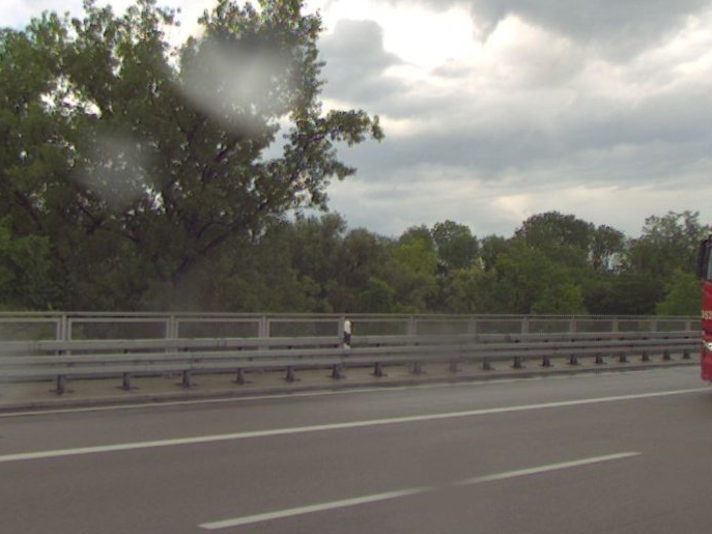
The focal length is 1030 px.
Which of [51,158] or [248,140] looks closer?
[51,158]

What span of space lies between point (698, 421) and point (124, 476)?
8.88 meters

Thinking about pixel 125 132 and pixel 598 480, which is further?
pixel 125 132

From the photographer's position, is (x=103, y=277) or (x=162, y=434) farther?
(x=103, y=277)

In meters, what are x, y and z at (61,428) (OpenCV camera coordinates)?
(-3.71, 1.96, 12.57)

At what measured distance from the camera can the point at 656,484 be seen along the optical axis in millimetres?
9171

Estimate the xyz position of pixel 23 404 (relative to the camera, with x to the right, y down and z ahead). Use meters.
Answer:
(-5.07, 2.02, 15.13)

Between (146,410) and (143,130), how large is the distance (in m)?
17.9

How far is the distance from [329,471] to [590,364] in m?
19.4

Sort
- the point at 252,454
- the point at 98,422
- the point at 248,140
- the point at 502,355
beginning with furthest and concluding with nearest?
1. the point at 248,140
2. the point at 502,355
3. the point at 98,422
4. the point at 252,454

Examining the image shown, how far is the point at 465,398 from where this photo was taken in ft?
58.8

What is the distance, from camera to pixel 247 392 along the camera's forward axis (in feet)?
60.5

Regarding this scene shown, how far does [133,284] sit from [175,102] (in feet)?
20.7

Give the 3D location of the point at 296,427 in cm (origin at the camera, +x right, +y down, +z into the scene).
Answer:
(-78, 198, 1311)

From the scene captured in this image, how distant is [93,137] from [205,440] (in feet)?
68.5

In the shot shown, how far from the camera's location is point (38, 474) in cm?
901

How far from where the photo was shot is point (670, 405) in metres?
17.1

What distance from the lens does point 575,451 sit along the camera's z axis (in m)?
11.5

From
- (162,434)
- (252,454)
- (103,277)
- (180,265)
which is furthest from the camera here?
(180,265)

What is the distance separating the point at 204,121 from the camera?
32.1 meters

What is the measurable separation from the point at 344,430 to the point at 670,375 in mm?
14344

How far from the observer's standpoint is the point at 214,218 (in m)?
33.6

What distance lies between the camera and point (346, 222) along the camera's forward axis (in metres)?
63.7
